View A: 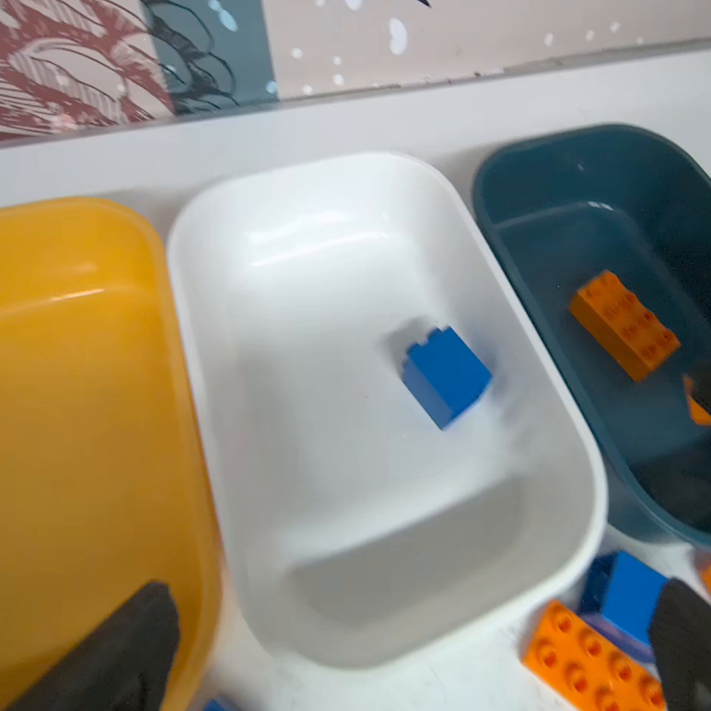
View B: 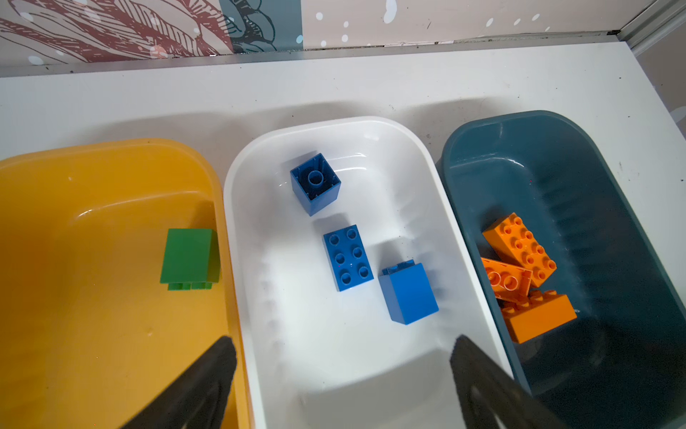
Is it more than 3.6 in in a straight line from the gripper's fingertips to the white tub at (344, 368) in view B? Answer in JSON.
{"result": true}
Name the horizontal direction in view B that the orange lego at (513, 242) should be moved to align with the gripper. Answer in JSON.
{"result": "left"}
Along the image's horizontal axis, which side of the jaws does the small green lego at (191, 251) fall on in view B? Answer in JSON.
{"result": "left"}
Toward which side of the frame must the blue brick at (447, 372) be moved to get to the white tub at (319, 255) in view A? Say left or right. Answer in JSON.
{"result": "left"}
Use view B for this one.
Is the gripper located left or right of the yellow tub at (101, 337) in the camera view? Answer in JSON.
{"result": "right"}
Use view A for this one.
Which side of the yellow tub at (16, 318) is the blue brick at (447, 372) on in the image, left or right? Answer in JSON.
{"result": "right"}
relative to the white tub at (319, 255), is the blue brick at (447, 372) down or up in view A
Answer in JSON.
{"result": "down"}
